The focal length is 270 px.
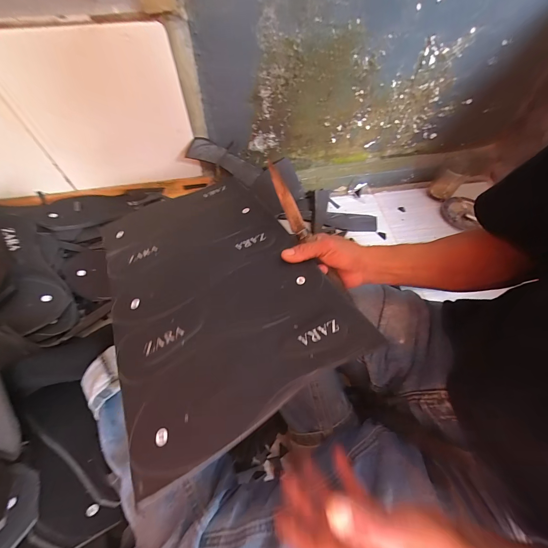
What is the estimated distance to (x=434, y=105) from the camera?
643mm

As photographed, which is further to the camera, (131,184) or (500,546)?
(131,184)

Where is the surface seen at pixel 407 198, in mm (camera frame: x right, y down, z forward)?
(371, -210, 751)

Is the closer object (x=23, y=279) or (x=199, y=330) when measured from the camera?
(x=199, y=330)

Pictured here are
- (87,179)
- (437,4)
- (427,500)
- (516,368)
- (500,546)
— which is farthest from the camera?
(87,179)

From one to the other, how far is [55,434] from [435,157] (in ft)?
3.376

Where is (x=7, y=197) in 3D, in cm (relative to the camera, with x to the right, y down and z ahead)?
(-61.8, -17.8, 62.6)

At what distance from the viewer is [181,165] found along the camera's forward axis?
2.100ft

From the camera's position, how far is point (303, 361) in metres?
0.272

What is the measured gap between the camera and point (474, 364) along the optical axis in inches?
13.69

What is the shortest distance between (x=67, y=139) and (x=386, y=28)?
0.644 m

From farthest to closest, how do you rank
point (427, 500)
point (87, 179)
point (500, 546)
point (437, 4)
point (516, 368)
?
point (87, 179) > point (437, 4) > point (516, 368) > point (427, 500) > point (500, 546)

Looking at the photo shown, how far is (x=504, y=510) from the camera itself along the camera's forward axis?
28.4 cm

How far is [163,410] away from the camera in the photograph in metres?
0.259

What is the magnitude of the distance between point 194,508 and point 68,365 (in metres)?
0.280

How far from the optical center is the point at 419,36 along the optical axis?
1.692 feet

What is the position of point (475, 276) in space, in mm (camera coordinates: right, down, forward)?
(263, 4, 352)

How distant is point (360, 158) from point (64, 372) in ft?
2.598

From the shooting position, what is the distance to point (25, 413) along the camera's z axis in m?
0.389

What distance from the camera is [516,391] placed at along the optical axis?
1.013 feet

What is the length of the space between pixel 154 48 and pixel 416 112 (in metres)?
0.578

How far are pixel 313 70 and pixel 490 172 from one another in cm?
59.1

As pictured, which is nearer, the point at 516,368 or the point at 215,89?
the point at 516,368
